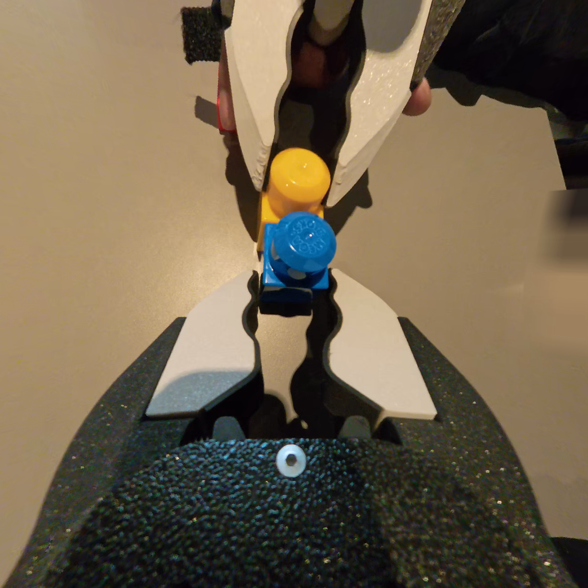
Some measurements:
The distance from the camera to the point at (1, 485) comes out to 104 mm.
The blue block at pixel (294, 264) and the tan table at pixel (95, 222) differ in depth, and the closer of them is the blue block.
Between the point at (551, 113) and the point at (167, 115), the greater distance from the camera belongs to the point at (551, 113).
From the lens, the point at (79, 231) is about 133 mm away.
